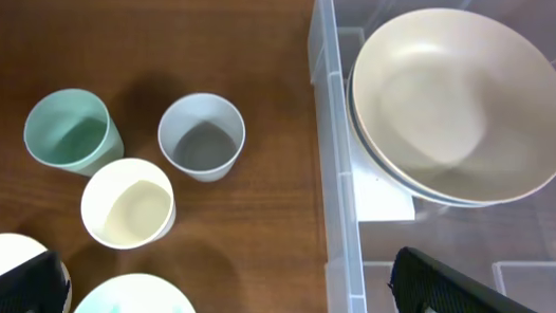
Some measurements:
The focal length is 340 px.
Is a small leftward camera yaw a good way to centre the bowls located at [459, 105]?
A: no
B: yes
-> A
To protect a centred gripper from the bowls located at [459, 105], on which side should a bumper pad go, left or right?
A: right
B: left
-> A
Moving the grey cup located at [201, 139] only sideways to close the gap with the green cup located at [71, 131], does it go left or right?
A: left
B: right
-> A
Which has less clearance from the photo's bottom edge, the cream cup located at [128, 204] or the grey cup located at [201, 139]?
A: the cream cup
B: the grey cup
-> A
